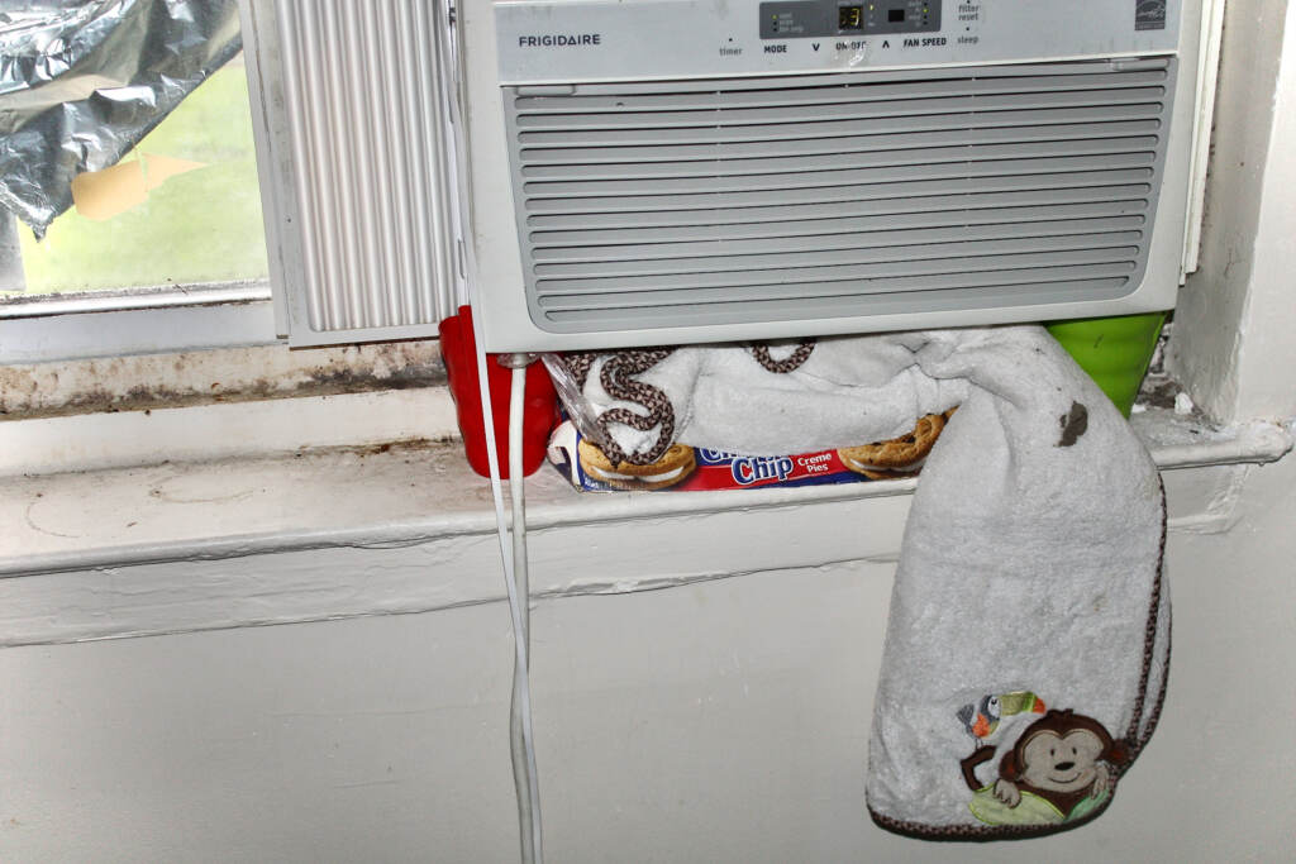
the cookie package camera depth (mm) = 1158
estimated depth of the air conditioner vent louver (mm) = 1029
lens-to-pixel (668, 459) distance (mm) = 1143
